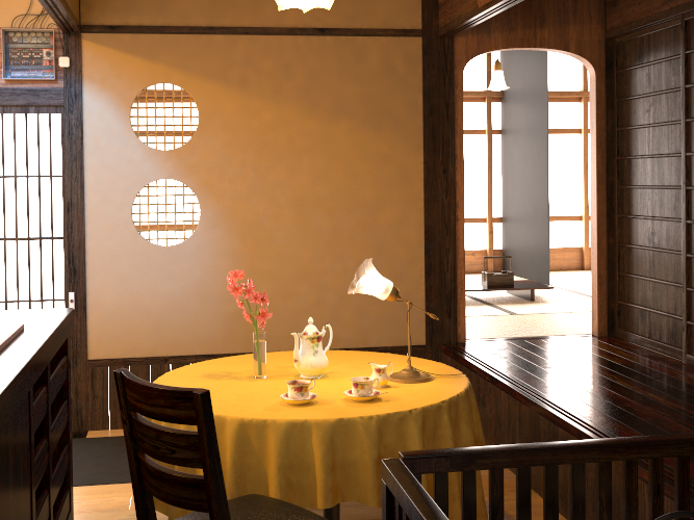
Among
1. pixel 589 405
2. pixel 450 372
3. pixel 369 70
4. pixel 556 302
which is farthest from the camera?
pixel 556 302

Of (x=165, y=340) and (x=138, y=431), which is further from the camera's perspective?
(x=165, y=340)

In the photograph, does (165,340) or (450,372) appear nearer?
(450,372)

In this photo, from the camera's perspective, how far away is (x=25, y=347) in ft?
10.2

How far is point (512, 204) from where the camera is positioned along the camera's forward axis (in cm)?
1019

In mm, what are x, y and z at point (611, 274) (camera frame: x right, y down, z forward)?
(1777, 91, 6260)

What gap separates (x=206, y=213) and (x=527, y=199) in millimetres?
4897

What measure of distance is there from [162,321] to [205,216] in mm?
704

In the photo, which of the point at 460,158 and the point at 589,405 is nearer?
the point at 589,405

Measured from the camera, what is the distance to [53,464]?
12.3 feet

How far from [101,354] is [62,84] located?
167cm

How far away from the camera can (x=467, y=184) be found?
48.4 feet

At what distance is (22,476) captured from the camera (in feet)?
9.42

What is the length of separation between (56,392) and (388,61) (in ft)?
10.4

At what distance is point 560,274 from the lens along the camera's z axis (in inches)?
408

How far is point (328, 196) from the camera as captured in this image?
588cm

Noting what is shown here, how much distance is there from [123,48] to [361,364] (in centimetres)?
268

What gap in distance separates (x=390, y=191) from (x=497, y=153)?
30.4 ft

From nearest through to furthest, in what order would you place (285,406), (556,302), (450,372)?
(285,406) < (450,372) < (556,302)

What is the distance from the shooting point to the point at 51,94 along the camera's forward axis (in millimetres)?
5512

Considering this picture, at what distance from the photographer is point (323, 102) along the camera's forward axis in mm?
5822

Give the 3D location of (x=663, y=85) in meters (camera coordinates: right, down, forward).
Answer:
(1.91, -1.06, 5.56)

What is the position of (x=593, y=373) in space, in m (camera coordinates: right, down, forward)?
(1.35, 0.62, 5.13)
